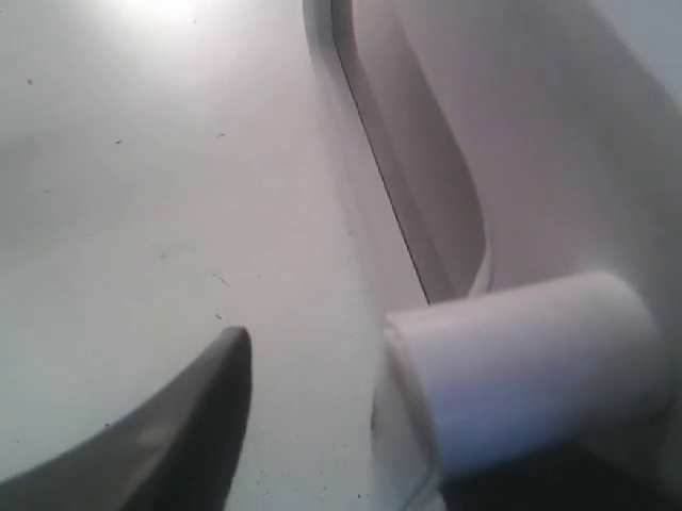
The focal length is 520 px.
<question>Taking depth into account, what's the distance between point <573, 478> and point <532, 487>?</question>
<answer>Approximately 6 millimetres</answer>
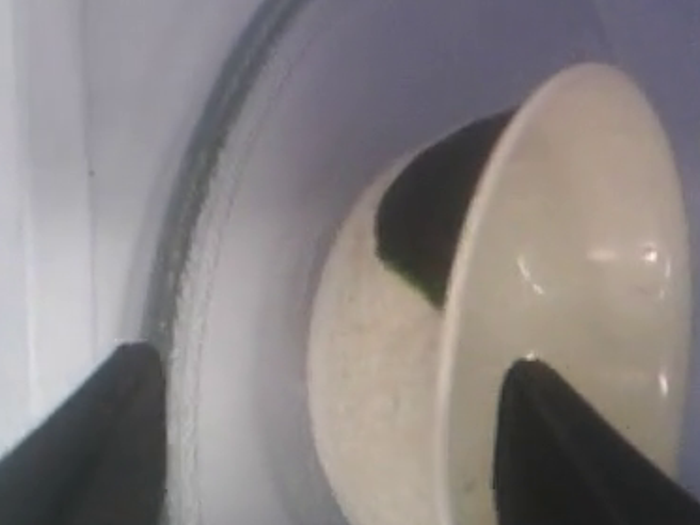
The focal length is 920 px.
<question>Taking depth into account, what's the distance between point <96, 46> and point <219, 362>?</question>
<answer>Approximately 70 millimetres</answer>
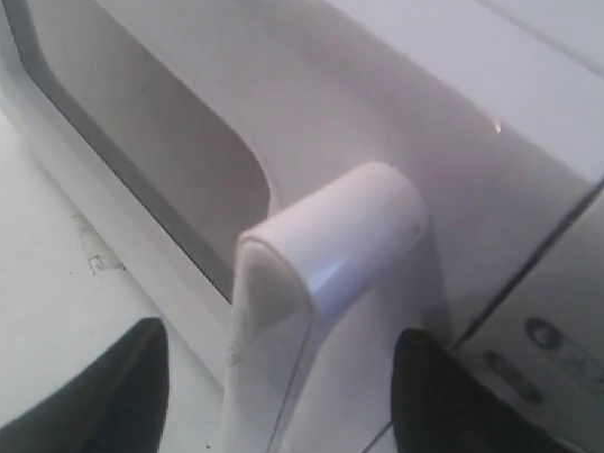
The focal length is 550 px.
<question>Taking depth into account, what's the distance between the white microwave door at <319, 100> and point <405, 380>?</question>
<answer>Approximately 60 millimetres</answer>
